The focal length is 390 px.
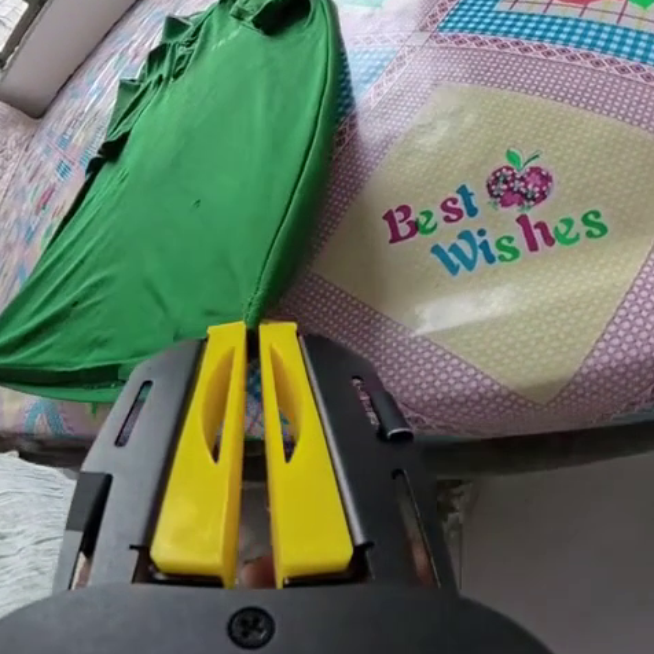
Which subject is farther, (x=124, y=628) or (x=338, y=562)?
(x=338, y=562)

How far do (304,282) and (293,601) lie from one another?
27.3 centimetres

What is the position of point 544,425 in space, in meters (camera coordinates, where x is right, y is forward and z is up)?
(0.135, 0.216, -0.058)

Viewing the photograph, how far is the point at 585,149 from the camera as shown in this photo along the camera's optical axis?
0.218 m

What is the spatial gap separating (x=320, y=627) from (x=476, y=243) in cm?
25.1

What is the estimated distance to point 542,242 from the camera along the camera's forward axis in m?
0.230

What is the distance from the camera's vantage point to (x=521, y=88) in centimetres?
25.0

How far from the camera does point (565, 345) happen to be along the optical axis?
0.201m

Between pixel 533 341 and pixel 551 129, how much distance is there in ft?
0.498

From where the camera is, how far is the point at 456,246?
259 mm

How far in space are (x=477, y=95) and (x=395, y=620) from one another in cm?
33.6

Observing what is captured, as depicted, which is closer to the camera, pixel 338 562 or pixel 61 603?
pixel 61 603

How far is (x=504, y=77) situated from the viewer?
25.9 centimetres

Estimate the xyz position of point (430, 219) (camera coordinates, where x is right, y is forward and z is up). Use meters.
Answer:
(0.076, 0.271, 0.077)

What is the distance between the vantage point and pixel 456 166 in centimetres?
26.6

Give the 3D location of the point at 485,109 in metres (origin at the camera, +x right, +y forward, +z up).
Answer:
(0.128, 0.262, 0.165)

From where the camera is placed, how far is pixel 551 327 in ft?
0.685

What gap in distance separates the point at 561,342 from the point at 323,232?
0.195m

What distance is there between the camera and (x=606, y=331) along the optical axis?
0.190 m
